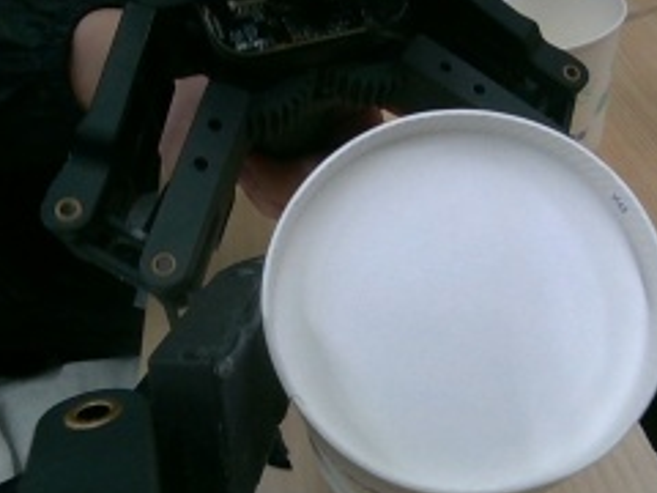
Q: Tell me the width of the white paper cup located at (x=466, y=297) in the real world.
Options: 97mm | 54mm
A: 54mm
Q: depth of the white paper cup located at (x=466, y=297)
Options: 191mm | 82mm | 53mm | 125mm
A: 82mm
